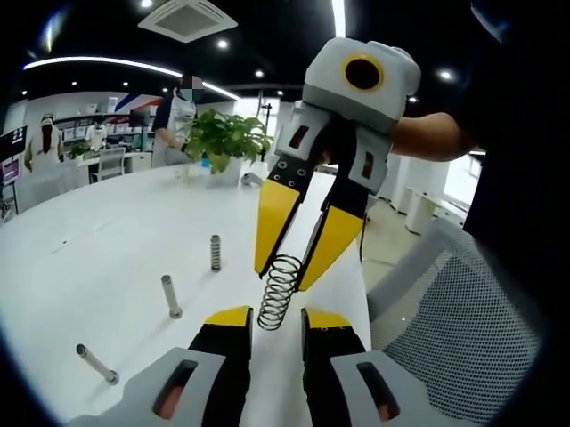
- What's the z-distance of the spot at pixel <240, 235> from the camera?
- 38.8cm
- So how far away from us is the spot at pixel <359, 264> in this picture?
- 34.1cm
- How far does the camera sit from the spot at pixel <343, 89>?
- 10.2cm
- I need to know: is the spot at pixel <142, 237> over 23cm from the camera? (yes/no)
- yes
